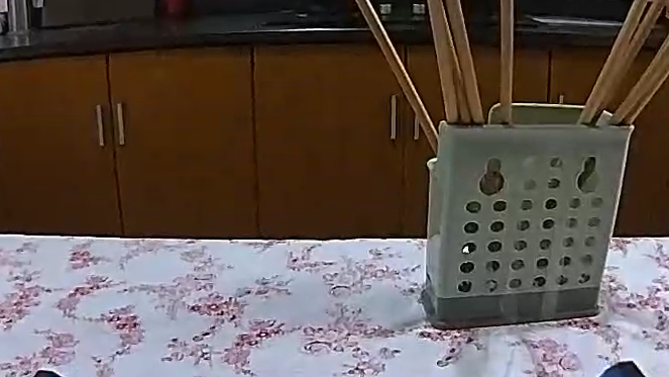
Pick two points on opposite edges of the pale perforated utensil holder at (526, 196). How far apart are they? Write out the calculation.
True size ≈ 15.1 cm
Edges: (521, 321), (533, 104)
Apparent size = √((533 - 521)² + (321 - 104)²) = 217 px
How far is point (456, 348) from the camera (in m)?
0.381
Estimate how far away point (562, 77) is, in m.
1.489
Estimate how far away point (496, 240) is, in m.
0.391
